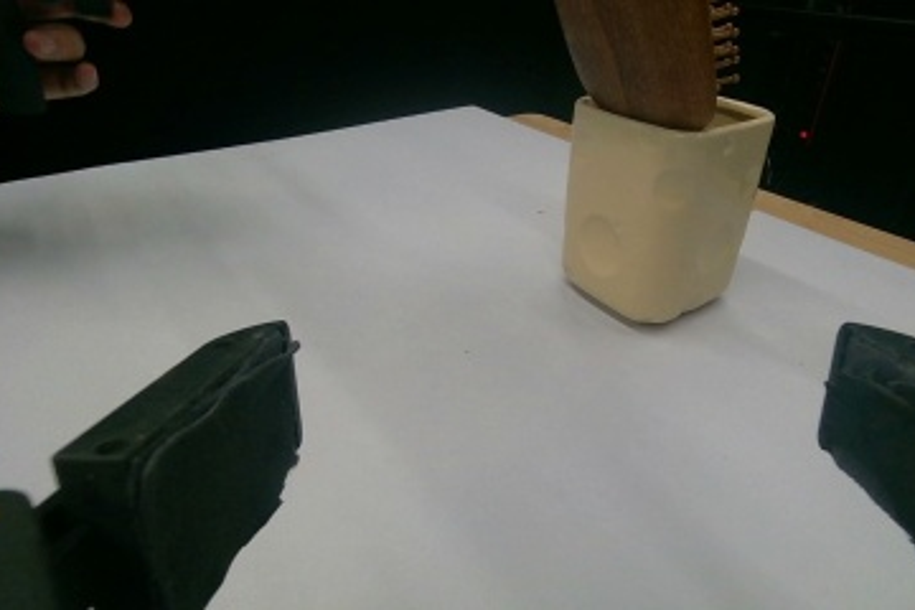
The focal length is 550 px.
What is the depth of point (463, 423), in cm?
24.5
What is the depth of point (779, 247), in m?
0.398
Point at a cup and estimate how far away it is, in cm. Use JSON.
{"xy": [659, 209], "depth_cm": 26.4}
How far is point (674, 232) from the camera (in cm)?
27.0
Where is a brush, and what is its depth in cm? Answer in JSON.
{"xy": [651, 57], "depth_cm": 23.3}
